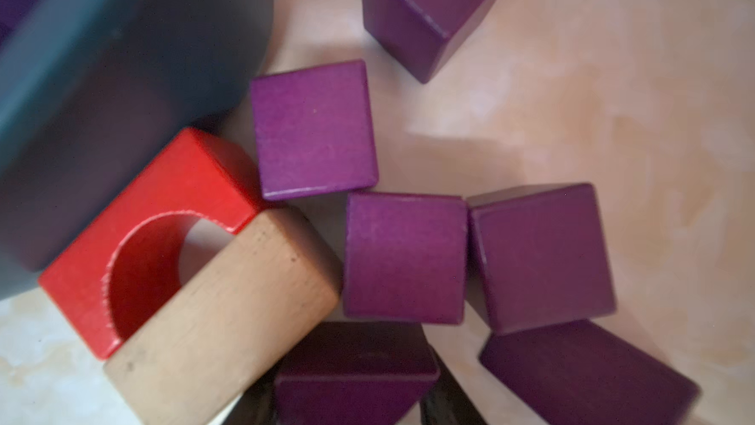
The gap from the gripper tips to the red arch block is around 7.2 centimetres.
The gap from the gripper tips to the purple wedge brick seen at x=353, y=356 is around 1.8 centimetres.
